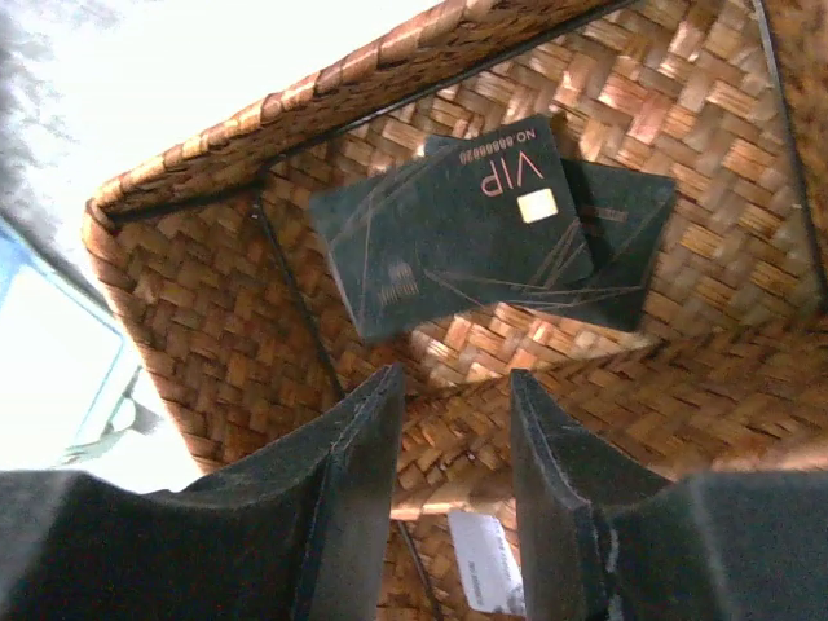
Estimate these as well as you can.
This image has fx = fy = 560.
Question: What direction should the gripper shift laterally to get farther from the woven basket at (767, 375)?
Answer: Left

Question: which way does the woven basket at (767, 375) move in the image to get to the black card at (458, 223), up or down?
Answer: Up

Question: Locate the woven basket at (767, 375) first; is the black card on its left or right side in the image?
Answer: Left

